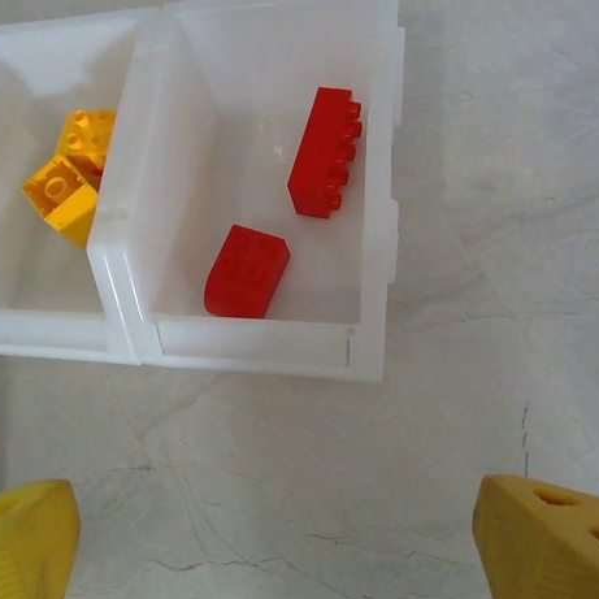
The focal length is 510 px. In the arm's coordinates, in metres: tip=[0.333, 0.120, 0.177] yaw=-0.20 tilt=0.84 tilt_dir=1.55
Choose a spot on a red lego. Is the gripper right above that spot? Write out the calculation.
Red lego: at (242, 282)
Going straight down, the gripper lands at: (344, 506)
Gap right in the picture: about -0.044 m
Gap up in the picture: about 0.110 m
Picture right, in the arm's axes = (cos(yaw), sin(yaw)) = (cos(-0.20), sin(-0.20)) = (0.980, -0.199)
Picture up, in the arm's axes = (-sin(yaw), cos(yaw)) = (0.199, 0.980)
Move = gap right * picture right + gap up * picture up = -0.044 * (0.980, -0.199) + 0.110 * (0.199, 0.980) = (-0.021, 0.117) m
Target = tip + move = (0.333, 0.120) + (-0.021, 0.117) = (0.312, 0.237) m
Length of the move = sqrt((-0.021)^2 + 0.117^2) = 0.119 m
Lined up (within 0.02 m)? 0.119 >= 0.02, so no
